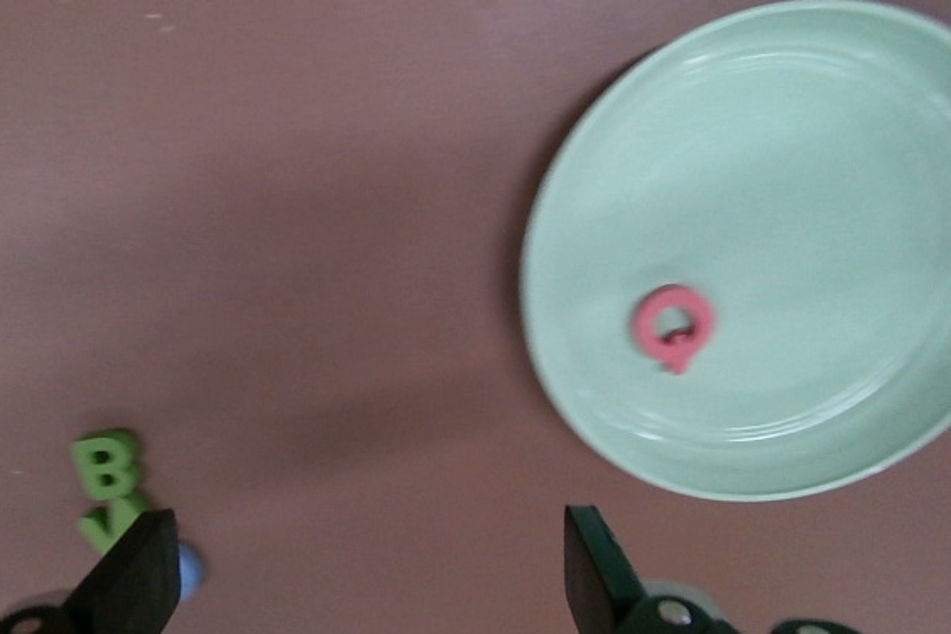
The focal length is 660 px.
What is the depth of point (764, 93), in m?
0.253
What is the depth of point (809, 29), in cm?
23.7
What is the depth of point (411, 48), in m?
0.255
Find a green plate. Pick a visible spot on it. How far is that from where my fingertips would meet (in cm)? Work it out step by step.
Where the fingertips would meet: pixel (370, 518), depth ≈ 16.4 cm
Green plate: pixel (782, 125), depth ≈ 25.7 cm
Ahead = object depth − fingertip depth = 25.7 − 16.4 = 9.3 cm
Right of the fingertips ≈ 15.7 cm
Down from the fingertips ≈ -12.1 cm
Total distance = √(ahead² + right² + down²) = √(9.3² + 15.7² + (-12.1)²) = 21.9 cm
